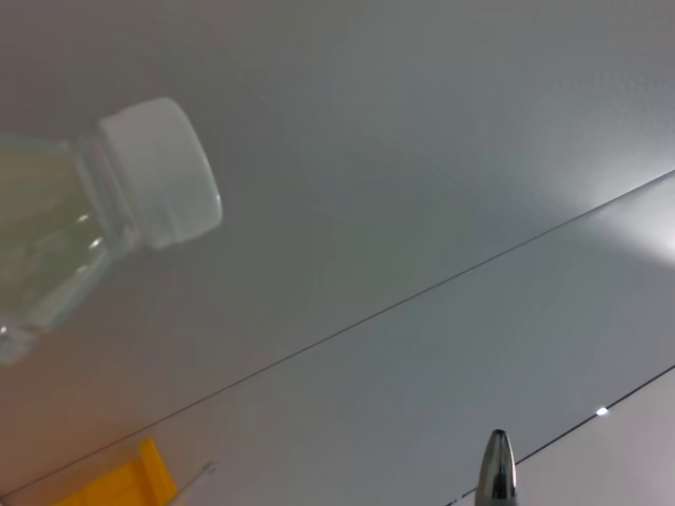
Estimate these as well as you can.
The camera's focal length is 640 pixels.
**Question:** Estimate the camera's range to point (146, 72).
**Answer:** Somewhere near 15.5 inches.

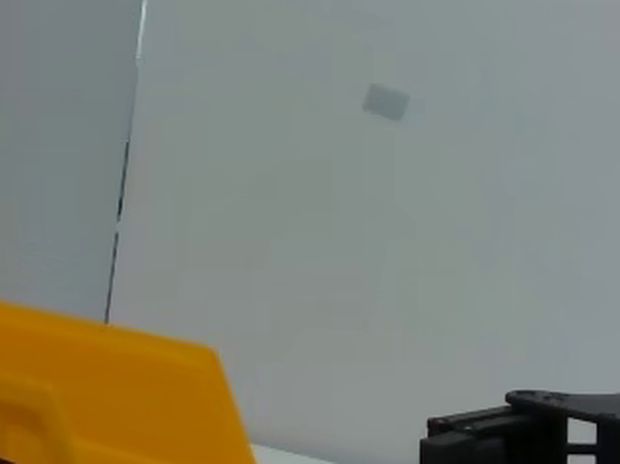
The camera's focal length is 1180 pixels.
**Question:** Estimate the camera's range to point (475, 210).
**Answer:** Somewhere near 33.6 inches.

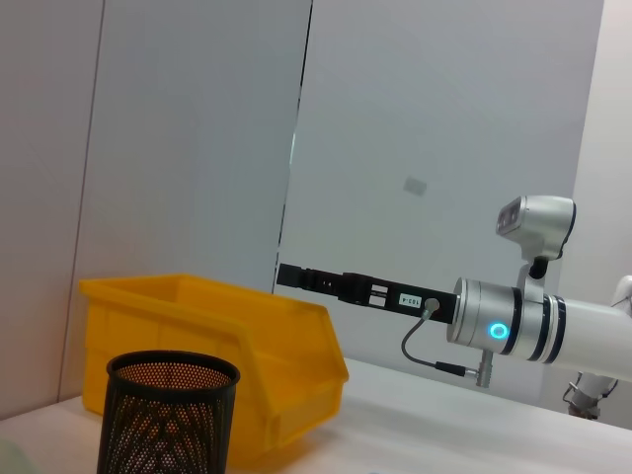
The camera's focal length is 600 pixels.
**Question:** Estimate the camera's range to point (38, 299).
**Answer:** Somewhere near 21.3 inches.

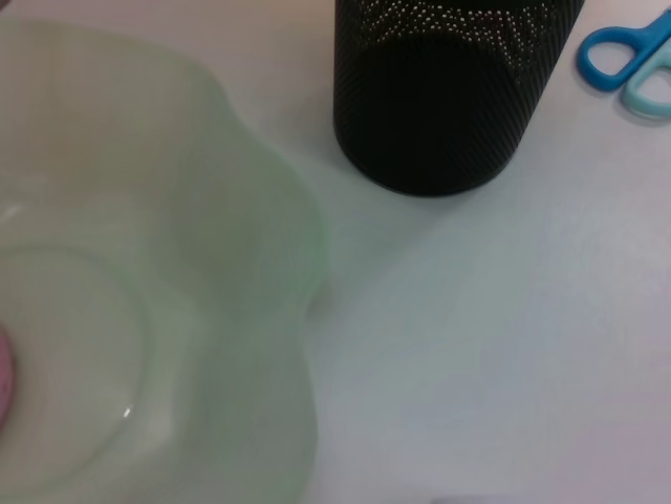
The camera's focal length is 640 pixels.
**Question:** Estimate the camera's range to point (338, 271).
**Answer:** Somewhere near 9.7 inches.

